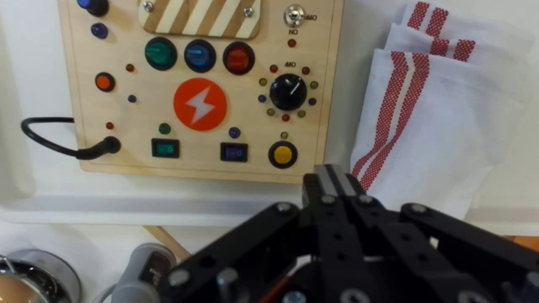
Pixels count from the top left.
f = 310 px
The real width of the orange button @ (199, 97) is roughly 39 millimeters.
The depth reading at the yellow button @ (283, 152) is 238 millimeters.
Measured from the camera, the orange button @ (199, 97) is 227 millimeters away.
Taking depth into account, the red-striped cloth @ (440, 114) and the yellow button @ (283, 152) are 110 millimeters apart.
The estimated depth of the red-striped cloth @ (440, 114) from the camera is 202 millimeters.
